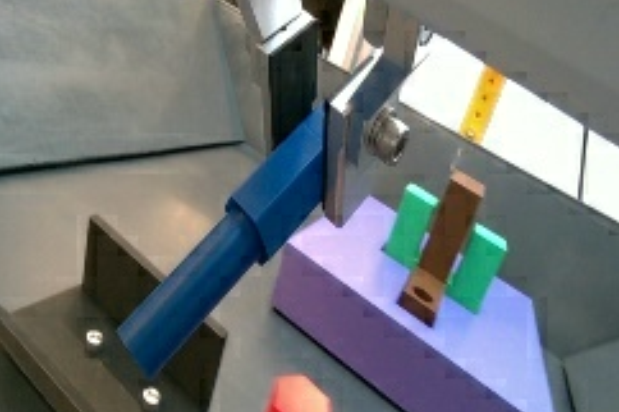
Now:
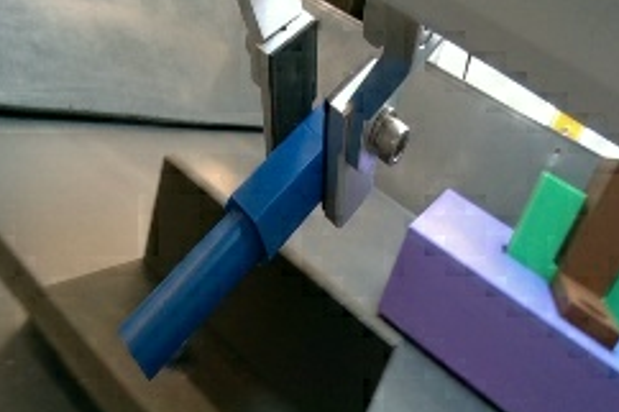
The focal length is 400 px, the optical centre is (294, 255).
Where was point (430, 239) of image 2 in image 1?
[300, 249]
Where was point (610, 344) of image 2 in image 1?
[430, 322]
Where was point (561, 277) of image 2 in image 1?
[415, 270]
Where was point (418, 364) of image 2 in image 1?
[295, 343]
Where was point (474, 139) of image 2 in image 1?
hidden
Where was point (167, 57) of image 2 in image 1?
[118, 101]
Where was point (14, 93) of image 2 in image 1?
out of view
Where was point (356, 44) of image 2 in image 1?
hidden
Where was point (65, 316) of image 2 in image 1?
[13, 336]
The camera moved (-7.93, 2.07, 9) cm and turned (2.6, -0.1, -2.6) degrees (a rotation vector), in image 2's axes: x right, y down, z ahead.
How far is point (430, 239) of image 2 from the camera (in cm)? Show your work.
In image 1: (300, 249)
Lens distortion: small
With the camera's turn undone = (300, 249) rotated by (-2.6, 0.1, 2.6) degrees = (301, 267)
Disparity in x = 301 - 430 = -129 px
Pixels from centre = 301 - 294 = 7 px
Depth = (focal length · move right - pixels from centre · move ahead) / disparity = (400 · (-7.93) - 7 · 9) / (-129) = (-3172 - 63) / (-129) = -3235 / (-129) = 25.1 cm
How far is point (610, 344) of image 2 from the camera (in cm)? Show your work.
In image 1: (430, 322)
Lens distortion: small, but non-square pixels can throw off triangulation
Depth by eye ≈ 23.7 cm
